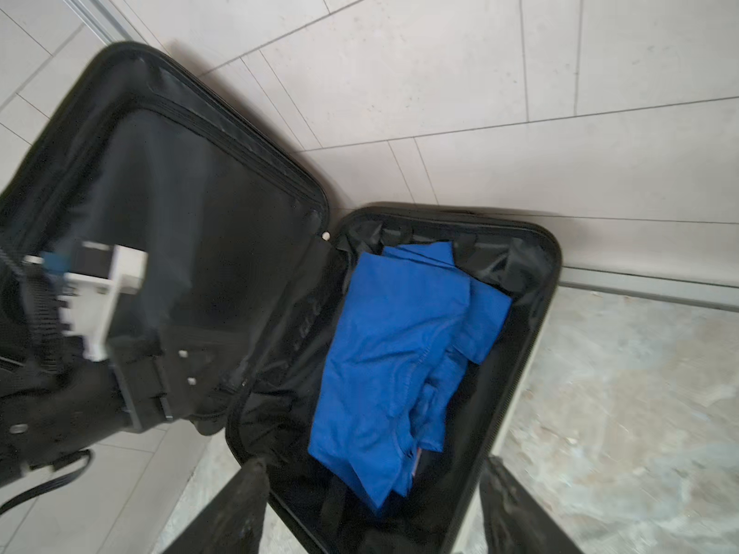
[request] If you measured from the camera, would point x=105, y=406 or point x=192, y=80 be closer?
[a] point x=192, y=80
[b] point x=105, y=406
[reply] b
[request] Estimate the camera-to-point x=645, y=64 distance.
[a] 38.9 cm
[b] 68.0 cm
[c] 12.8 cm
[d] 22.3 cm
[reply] d
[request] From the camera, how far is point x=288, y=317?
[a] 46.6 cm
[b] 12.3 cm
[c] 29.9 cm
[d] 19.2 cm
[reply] a
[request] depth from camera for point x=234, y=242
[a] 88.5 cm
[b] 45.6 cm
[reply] b
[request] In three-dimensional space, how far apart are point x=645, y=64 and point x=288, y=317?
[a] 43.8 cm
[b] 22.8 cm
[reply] a
